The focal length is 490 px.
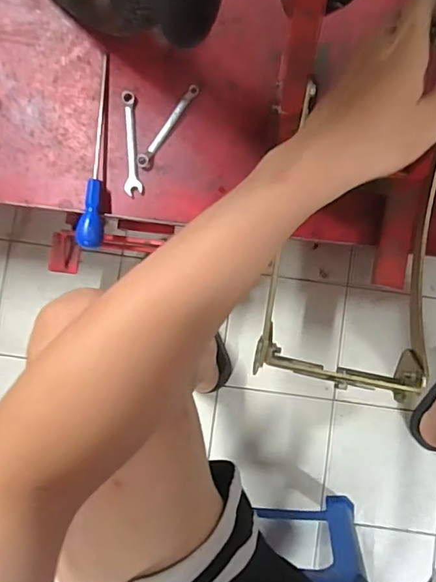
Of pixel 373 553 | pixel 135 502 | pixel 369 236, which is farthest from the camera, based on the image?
pixel 373 553

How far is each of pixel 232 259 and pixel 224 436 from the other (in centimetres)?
63.1

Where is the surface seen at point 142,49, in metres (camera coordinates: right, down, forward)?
(-0.105, -0.342, 0.690)

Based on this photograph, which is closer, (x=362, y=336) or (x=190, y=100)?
(x=190, y=100)

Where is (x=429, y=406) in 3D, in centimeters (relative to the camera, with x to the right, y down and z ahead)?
(35.5, 19.2, 79.0)

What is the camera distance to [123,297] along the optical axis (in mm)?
264

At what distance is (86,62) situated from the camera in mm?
692

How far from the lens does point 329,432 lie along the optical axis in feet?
2.715

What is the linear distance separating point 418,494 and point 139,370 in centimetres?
73.5

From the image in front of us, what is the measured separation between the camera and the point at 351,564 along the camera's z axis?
630 millimetres

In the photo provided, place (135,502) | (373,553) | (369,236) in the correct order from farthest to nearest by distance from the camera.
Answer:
(373,553) → (369,236) → (135,502)

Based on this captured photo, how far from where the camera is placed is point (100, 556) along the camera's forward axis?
35.3cm

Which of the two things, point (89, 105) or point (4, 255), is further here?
point (4, 255)

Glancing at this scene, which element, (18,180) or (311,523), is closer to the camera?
(18,180)

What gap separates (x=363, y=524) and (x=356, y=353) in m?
0.284

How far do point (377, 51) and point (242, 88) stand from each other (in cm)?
43.5

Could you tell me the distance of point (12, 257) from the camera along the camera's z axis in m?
0.875

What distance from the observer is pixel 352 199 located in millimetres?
700

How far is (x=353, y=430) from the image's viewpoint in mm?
825

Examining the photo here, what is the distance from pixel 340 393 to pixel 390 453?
129 mm

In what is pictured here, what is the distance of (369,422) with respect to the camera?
32.40 inches

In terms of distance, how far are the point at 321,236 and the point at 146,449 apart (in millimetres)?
471

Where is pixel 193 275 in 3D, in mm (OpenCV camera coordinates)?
(-12, -8, 261)
